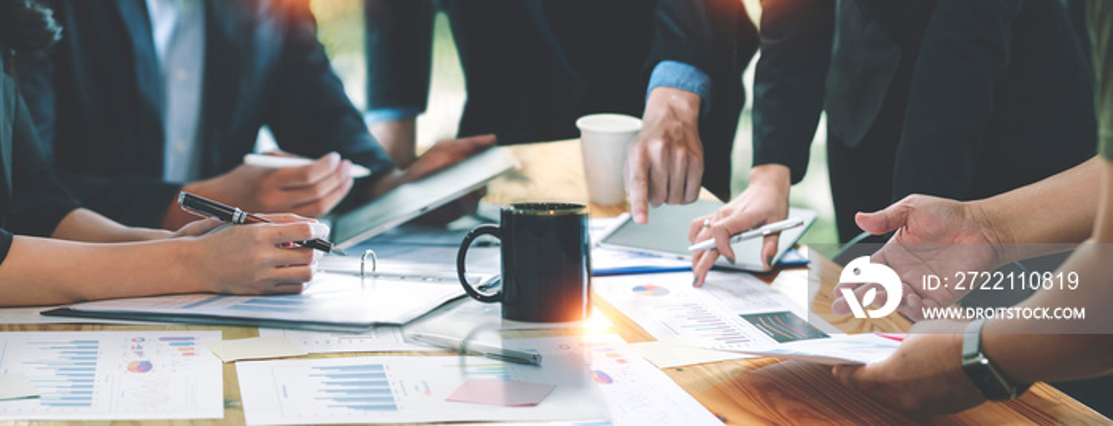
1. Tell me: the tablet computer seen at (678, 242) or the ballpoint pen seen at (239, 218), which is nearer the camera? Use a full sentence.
Depth-wise, of the tablet computer seen at (678, 242) and the ballpoint pen seen at (239, 218), the nearer is the ballpoint pen.
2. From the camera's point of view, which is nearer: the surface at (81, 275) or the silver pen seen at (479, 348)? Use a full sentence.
The surface at (81, 275) and the silver pen seen at (479, 348) differ in depth, and the closer of them is the silver pen seen at (479, 348).
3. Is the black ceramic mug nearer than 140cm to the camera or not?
yes
